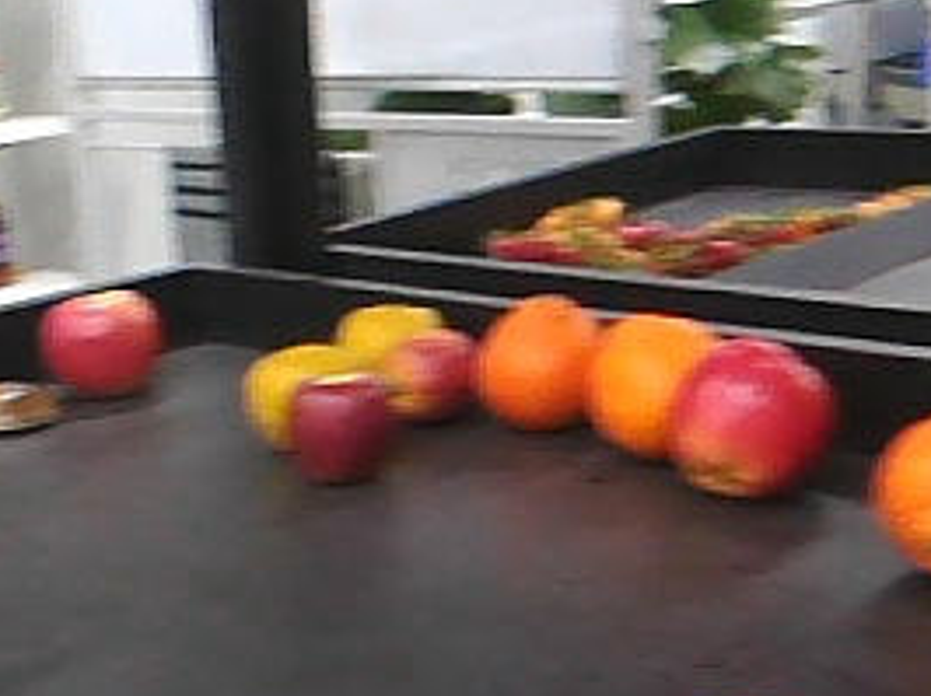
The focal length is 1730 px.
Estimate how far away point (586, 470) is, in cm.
114.4
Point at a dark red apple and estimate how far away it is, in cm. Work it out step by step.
Location: (103, 334)
Opposite edges: (40, 342), (162, 342)
Size in pixels = 162 - 40 = 122 px
Real size ≈ 9.9 cm
Depth = focal length × real size / size in pixels = 1730 × 9.9 / 122 = 140.4 cm
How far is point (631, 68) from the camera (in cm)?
204.5
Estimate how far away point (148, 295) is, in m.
1.559
